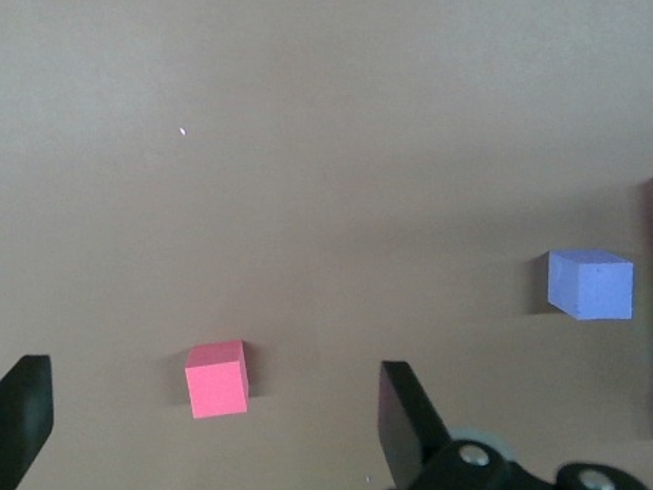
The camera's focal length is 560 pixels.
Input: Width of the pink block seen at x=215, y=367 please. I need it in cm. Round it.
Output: Roughly 6 centimeters.
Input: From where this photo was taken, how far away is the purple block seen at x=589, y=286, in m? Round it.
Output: The depth is 0.59 meters.
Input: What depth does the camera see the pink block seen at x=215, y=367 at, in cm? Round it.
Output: Roughly 60 centimeters.
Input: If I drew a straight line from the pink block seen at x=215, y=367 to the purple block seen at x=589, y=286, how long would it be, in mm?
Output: Straight line: 409 millimeters.
